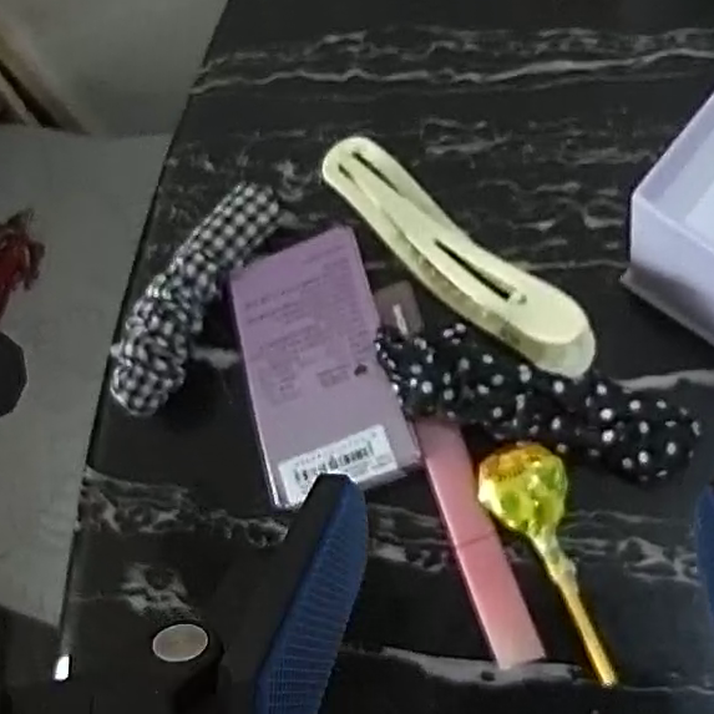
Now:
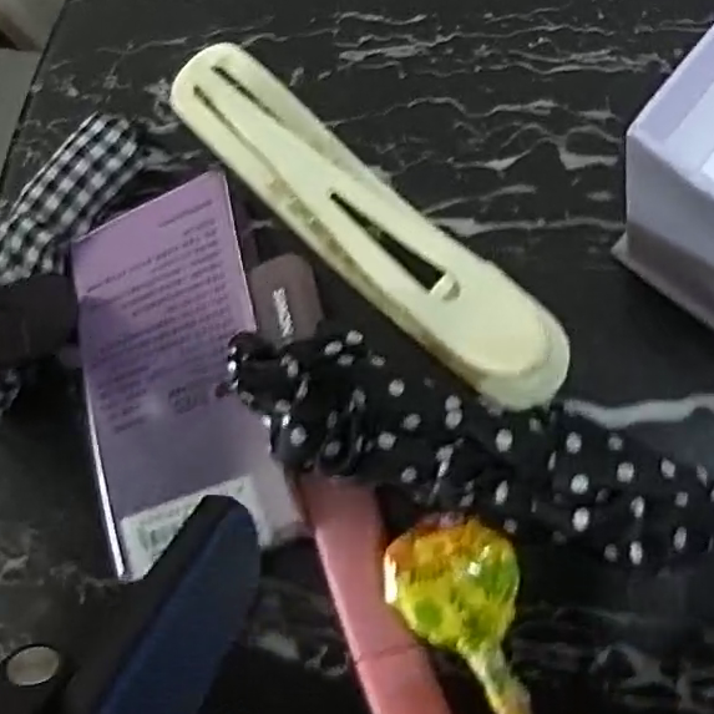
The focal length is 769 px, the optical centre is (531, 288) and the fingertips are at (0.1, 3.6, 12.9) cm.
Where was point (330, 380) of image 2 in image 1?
[446, 353]
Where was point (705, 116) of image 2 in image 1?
[684, 186]
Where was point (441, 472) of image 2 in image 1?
[519, 409]
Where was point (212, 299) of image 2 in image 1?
[348, 311]
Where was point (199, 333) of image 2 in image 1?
[340, 333]
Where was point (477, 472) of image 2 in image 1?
[540, 410]
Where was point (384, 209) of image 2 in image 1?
[471, 252]
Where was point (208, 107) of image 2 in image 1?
[349, 180]
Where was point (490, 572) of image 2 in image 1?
[550, 474]
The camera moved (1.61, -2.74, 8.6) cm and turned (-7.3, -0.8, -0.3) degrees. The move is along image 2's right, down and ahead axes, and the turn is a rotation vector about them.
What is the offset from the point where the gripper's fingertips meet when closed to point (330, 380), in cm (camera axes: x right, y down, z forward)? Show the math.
Match in image 1: (446, 353)
Lens distortion: small
With the camera's turn undone = (446, 353) rotated by (7.3, 0.8, 0.3) degrees = (457, 254)
Shift in x = 457 - 330 = 127 px
Pixels from centre = 457 - 531 = -74 px
Depth = (focal length * move right - pixels from centre * move ahead) / shift = (769 * 1.61 - (-74) * 8.6) / 127 = (1238.09 - (-636.4)) / 127 = 1874.49 / 127 = 14.8 cm
Right of the camera = (x - centre x) * depth / focal length = (330 - 531) * 14.8 / 769 = -3.9 cm
Down from the camera = (y - centre y) * depth / focal length = (380 - 288) * 14.8 / 769 = 1.8 cm
From the fingertips = (right, down, depth) - fingertips = (-3.9, 1.8, 14.8) - (0.1, 3.6, 12.9) = (-4.0, -1.8, 1.9) cm
Between the fingers? no
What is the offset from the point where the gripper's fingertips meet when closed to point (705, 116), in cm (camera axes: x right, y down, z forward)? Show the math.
Match in image 1: (684, 186)
Lens distortion: too large to triangulate
Estimated depth ~ 15.2 cm
Right of the camera ~ 3.6 cm
Down from the camera ~ -3.5 cm
From the fingertips = (right, down, depth) - fingertips = (3.6, -3.5, 15.2) - (0.1, 3.6, 12.9) = (3.5, -7.1, 2.3) cm
Between the fingers? no
